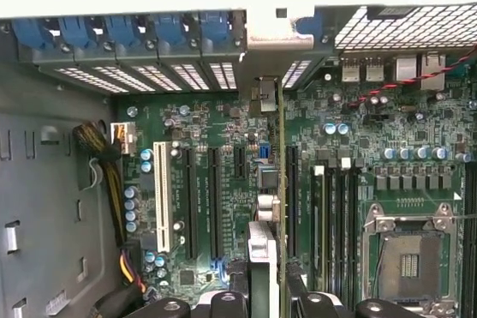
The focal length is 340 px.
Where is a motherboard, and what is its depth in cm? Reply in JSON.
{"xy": [400, 183], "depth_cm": 26.7}
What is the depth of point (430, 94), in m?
0.26
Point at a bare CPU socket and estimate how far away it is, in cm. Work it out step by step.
Position in the image: (408, 261)
Edges: (362, 254), (456, 254)
Apparent size = 456 − 362 = 94 px
Actual size ≈ 7.7 cm
Distance = focal length × actual size / apparent size = 340 × 7.7 / 94 = 27.9 cm
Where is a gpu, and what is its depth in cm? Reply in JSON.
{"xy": [265, 261], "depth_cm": 13.2}
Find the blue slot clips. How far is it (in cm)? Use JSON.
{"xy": [127, 33], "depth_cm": 14.7}
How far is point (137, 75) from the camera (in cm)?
19.9
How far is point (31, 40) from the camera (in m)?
0.15
